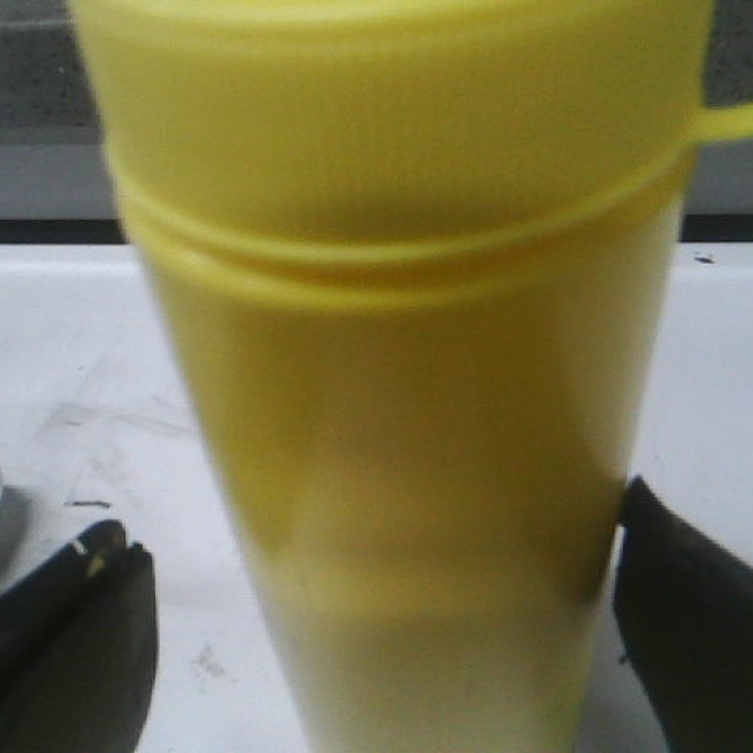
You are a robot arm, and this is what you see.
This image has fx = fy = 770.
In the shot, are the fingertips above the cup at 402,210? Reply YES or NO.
NO
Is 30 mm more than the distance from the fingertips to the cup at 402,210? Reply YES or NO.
NO
